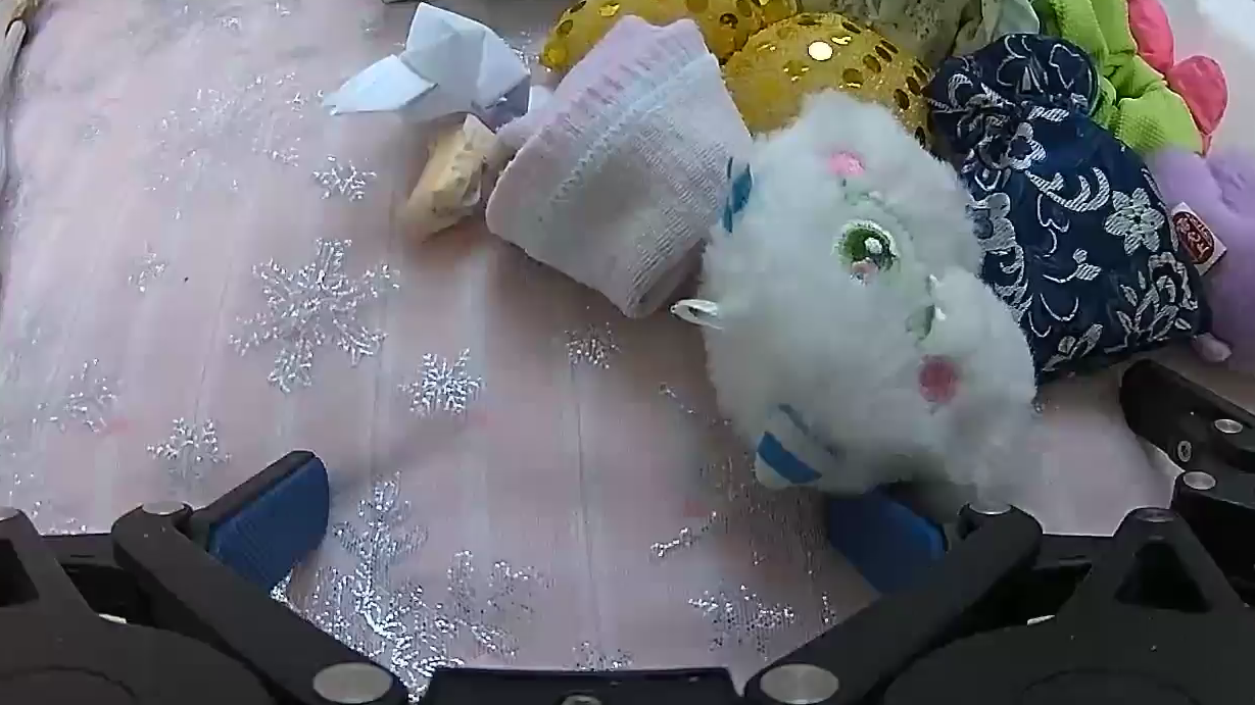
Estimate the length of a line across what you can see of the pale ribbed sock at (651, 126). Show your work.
Real span: about 6.3 cm
Edges: (562, 273), (704, 40)
Apparent span = sqrt((704 - 562)^2 + (273 - 40)^2) = 273 px
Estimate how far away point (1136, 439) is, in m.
0.152
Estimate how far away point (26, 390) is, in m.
0.155
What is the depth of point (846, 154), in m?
0.141
